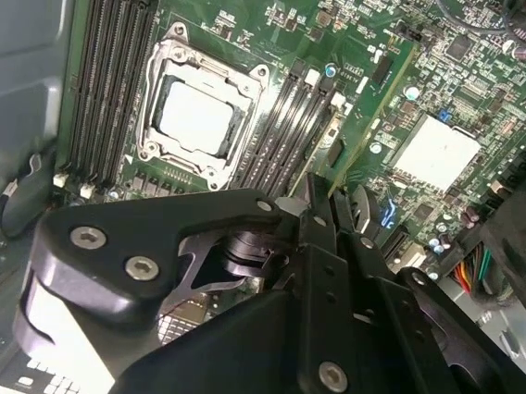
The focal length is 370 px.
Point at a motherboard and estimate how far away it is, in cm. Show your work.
Pixel: (196, 94)
Opposite edges: (68, 63), (523, 156)
Apparent size = √((523 - 68)² + (156 - 63)²) = 464 px
Real size ≈ 31.6 cm
Distance = focal length × real size / apparent size = 370 × 31.6 / 464 = 25.2 cm
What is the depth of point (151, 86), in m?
0.24
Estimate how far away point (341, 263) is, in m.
0.10
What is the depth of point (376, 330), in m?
0.09
